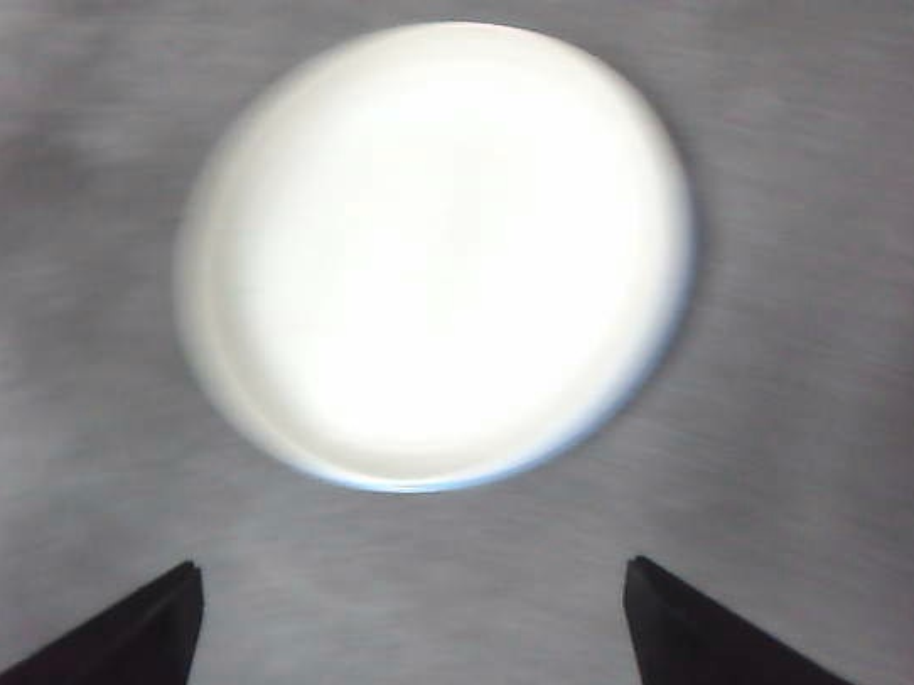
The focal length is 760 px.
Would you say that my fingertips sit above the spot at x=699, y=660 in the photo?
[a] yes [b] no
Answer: [a] yes
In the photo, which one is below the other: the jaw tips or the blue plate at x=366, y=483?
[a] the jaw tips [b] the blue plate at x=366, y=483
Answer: [a] the jaw tips
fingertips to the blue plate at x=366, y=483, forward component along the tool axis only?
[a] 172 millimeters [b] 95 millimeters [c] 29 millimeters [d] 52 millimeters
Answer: [a] 172 millimeters
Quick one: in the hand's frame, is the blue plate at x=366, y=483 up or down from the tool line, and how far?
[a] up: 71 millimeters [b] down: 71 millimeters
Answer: [b] down: 71 millimeters
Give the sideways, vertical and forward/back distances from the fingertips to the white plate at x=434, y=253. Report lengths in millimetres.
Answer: right: 9 millimeters, up: 11 millimeters, forward: 240 millimeters
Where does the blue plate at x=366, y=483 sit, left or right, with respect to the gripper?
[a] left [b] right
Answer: [a] left
